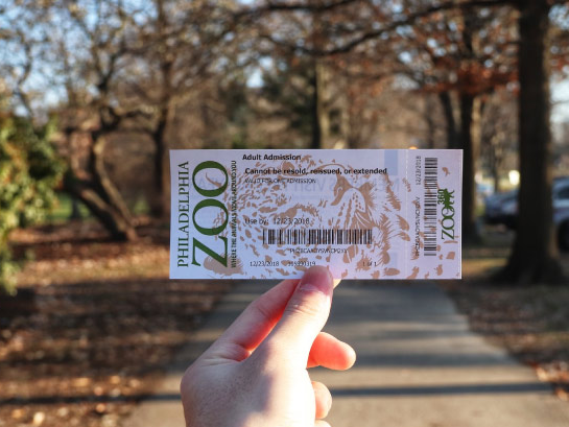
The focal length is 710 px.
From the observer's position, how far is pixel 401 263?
1621mm

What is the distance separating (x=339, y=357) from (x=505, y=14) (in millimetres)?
17311

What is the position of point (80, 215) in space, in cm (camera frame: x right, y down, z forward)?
(-1087, 11, 3821)

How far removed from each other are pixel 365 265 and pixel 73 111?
16900 mm

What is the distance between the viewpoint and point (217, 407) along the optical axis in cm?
147

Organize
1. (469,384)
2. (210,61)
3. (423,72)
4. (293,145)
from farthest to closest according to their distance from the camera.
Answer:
(293,145), (423,72), (210,61), (469,384)

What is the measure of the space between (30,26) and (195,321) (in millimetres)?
7460

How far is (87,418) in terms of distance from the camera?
5.96m

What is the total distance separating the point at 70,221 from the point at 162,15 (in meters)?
17.2

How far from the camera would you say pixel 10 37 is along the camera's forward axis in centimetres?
1331

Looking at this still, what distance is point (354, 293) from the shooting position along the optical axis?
39.1ft

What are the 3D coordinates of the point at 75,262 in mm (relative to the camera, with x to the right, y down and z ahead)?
(-4696, 1104, 16106)

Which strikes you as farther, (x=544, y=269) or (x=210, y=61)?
(x=210, y=61)

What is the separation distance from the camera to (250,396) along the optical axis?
4.71ft

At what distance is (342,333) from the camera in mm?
8642

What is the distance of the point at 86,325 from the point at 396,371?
14.3 feet

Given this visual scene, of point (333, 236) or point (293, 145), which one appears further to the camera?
point (293, 145)

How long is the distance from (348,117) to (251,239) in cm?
3881

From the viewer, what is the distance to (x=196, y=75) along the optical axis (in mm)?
17852

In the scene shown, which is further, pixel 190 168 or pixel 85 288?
pixel 85 288

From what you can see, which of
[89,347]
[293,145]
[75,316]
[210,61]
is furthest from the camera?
[293,145]

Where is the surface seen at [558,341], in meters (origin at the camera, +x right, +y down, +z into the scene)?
(3.18, 1.49, 8.19)

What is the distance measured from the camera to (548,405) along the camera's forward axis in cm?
603
